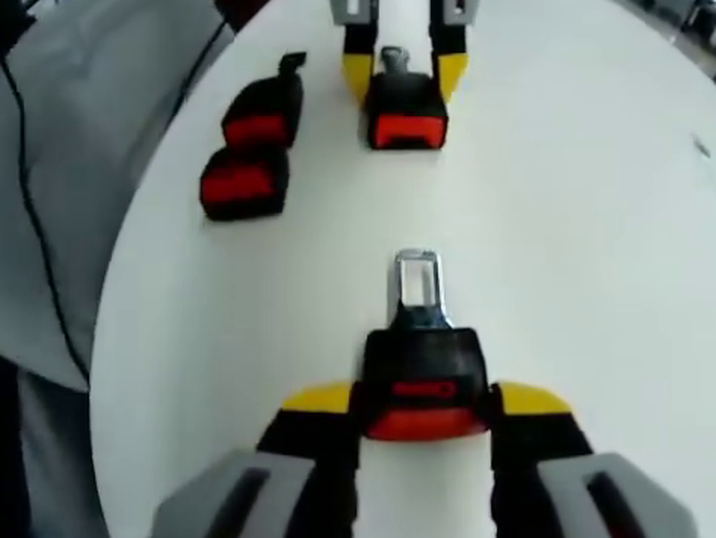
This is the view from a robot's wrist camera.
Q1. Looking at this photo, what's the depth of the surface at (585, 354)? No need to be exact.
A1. 5 inches

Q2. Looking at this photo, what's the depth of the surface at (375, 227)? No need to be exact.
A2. 7 inches

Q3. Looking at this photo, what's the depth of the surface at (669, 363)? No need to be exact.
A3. 5 inches

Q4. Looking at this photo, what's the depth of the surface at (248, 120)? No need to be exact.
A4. 7 inches

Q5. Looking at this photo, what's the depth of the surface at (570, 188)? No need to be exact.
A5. 7 inches

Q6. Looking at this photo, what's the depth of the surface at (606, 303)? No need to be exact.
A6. 6 inches

